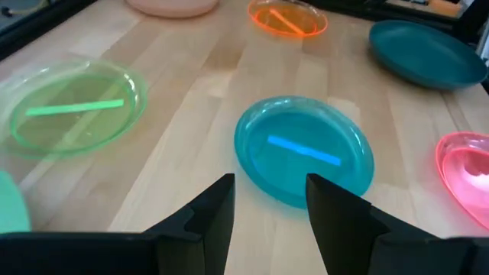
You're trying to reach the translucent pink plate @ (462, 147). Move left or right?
My answer: right.
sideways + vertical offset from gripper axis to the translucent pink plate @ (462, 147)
It's 27.6 cm right and 6.6 cm down.
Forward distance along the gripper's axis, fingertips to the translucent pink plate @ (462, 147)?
About 20.7 cm along the axis.
